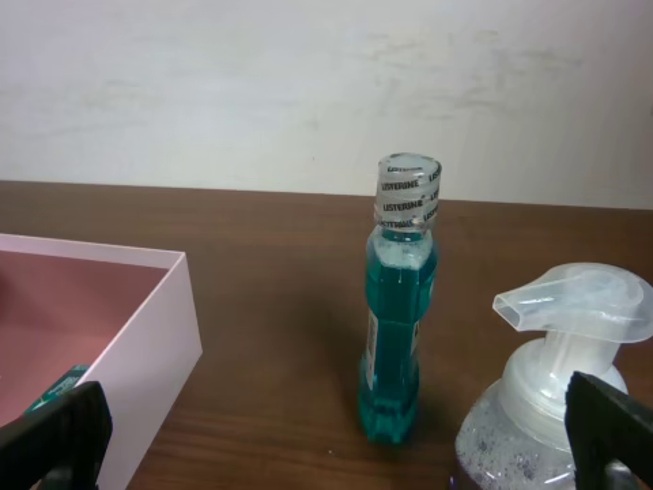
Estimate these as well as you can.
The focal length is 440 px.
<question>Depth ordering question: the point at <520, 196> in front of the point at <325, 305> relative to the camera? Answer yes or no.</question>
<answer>No</answer>
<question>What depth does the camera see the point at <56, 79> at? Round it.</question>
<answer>58cm</answer>
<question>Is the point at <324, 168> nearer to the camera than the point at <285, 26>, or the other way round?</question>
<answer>The point at <285, 26></answer>
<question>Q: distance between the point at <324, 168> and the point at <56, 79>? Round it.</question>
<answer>38cm</answer>
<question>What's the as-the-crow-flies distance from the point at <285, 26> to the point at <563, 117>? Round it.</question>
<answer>36cm</answer>
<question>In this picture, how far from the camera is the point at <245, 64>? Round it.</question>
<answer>55cm</answer>
